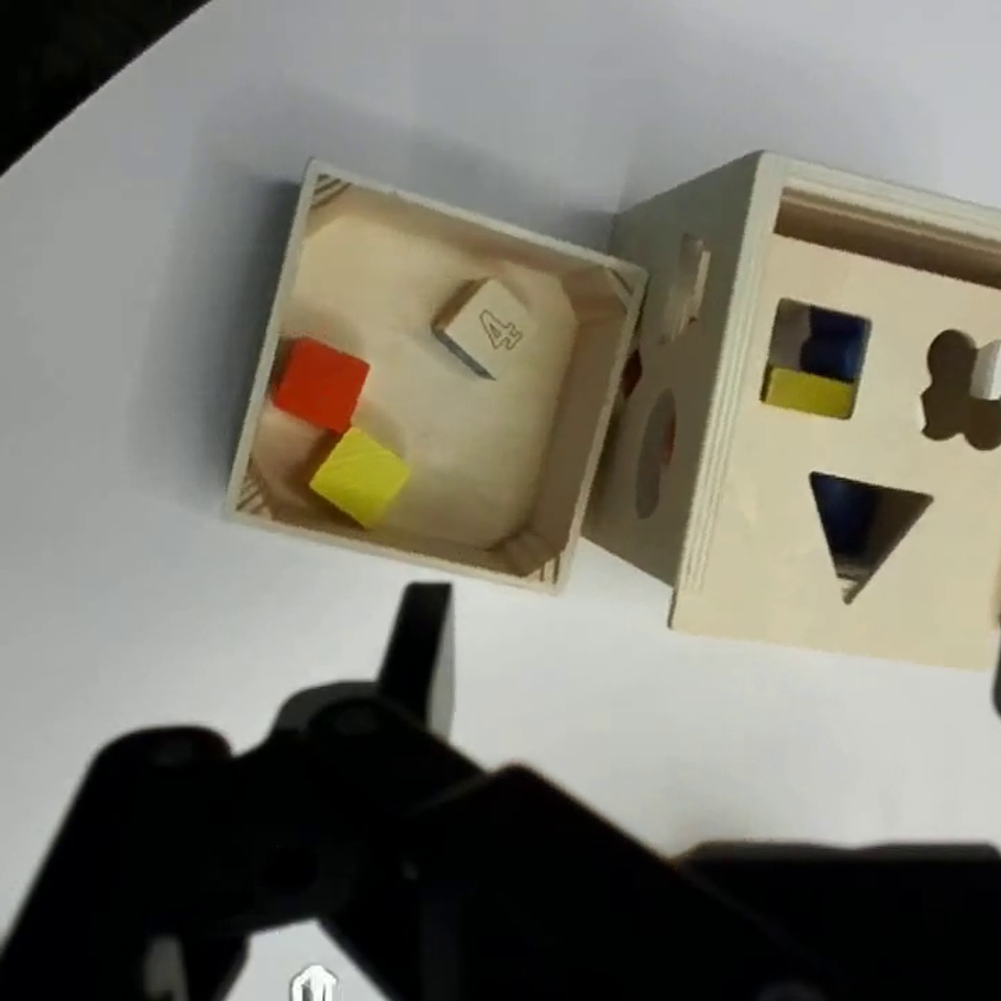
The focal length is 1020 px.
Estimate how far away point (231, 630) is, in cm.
43.7
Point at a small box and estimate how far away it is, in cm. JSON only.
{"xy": [465, 459], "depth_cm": 44.8}
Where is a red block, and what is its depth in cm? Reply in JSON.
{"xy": [323, 384], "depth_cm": 40.0}
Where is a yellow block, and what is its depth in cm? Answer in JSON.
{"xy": [360, 477], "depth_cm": 41.0}
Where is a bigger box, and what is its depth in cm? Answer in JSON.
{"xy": [891, 448], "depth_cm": 35.3}
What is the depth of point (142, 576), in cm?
42.5
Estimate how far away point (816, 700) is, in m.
0.52
